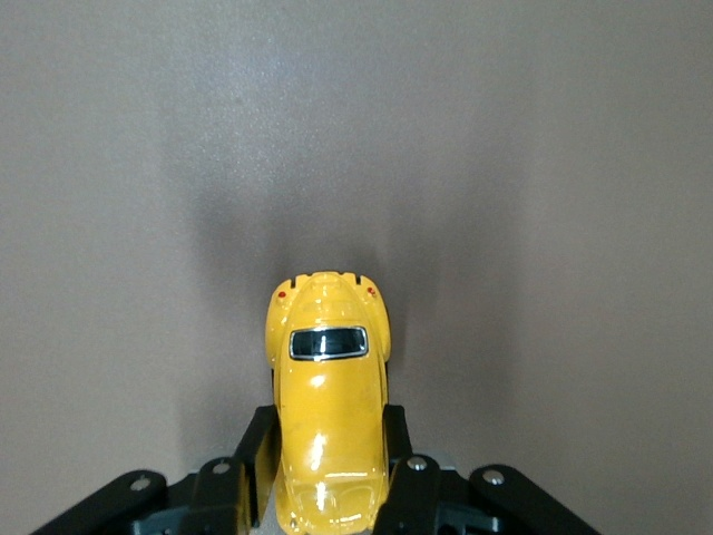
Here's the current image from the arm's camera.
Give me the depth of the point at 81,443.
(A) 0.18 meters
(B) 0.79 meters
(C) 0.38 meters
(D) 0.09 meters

A

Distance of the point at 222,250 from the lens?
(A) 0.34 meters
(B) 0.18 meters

B

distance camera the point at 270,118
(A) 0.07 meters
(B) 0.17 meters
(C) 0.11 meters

B

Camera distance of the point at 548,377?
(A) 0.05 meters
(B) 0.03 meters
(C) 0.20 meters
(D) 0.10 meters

C

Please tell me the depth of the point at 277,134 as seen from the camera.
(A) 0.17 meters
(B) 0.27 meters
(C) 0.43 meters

A

